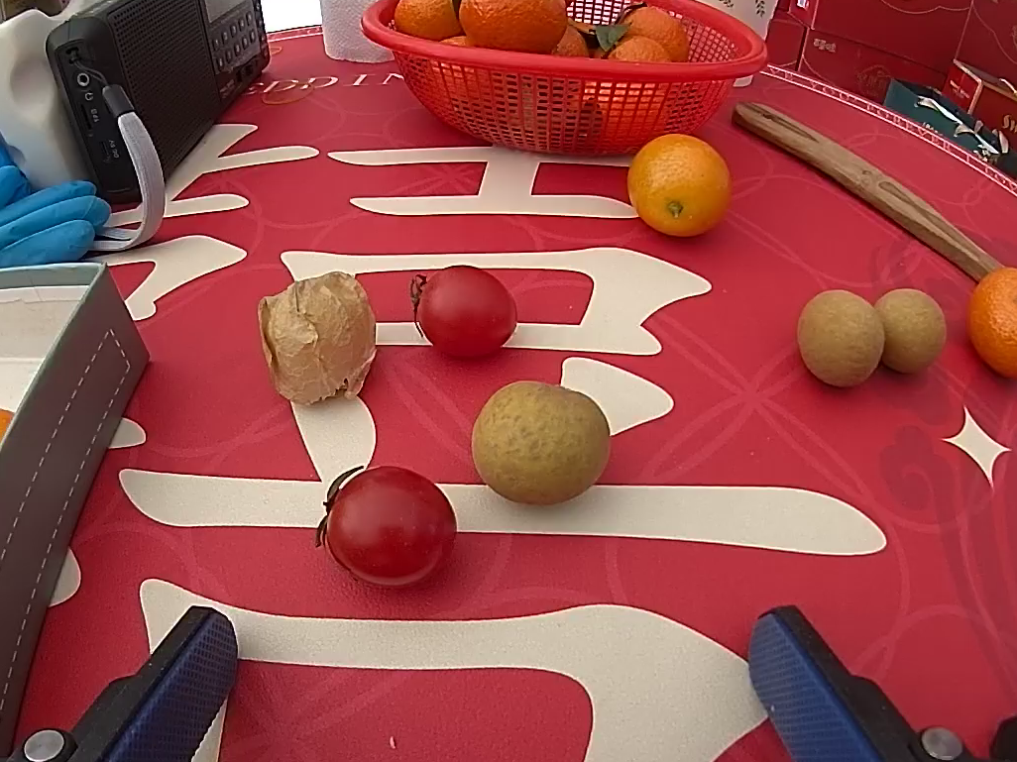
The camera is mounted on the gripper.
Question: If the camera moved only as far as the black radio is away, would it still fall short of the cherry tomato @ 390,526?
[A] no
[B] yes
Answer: [A]

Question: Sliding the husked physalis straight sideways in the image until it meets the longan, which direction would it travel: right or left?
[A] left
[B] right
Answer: [B]

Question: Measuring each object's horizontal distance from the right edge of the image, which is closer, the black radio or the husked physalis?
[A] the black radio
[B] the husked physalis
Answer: [B]

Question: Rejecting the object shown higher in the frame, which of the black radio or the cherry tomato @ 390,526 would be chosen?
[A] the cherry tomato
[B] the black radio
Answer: [A]

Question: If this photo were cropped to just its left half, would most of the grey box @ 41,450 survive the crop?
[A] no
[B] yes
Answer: [B]

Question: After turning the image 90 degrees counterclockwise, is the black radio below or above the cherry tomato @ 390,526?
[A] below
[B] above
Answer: [A]

